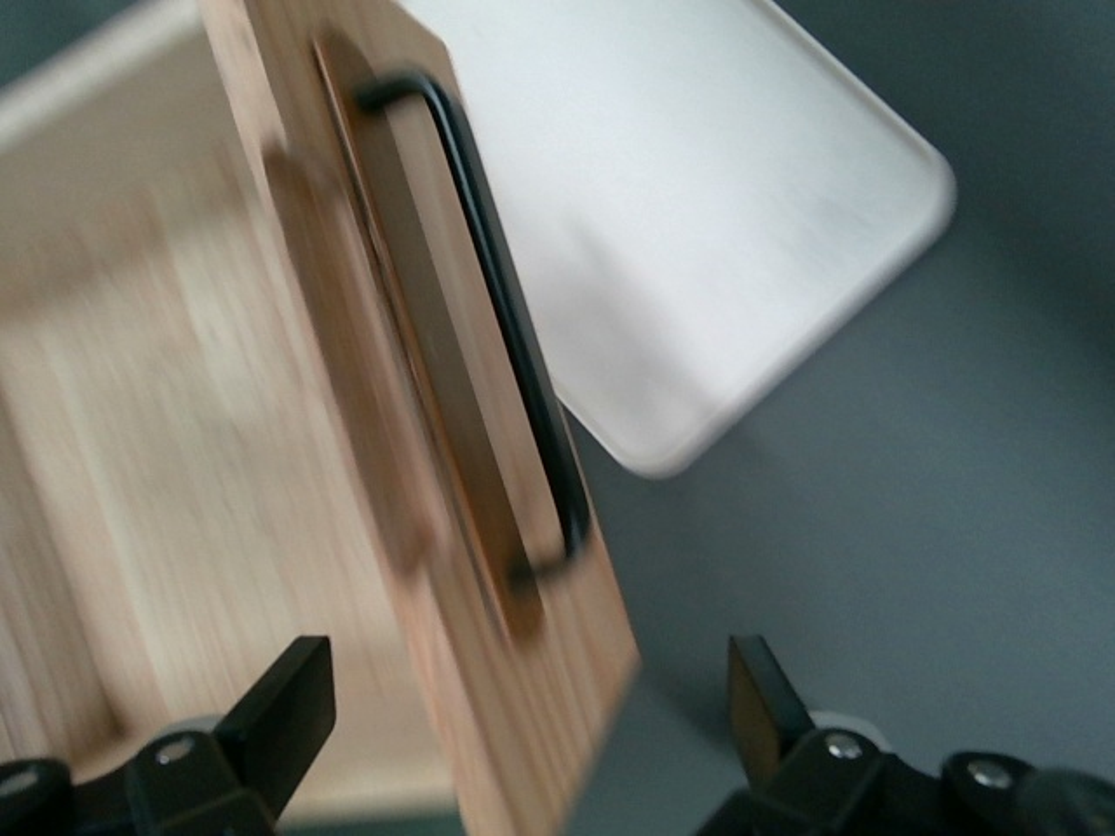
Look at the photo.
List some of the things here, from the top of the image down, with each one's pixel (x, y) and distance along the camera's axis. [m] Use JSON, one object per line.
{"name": "white tray", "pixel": [692, 197], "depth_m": 0.431}
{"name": "wooden drawer", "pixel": [250, 404], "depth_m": 0.299}

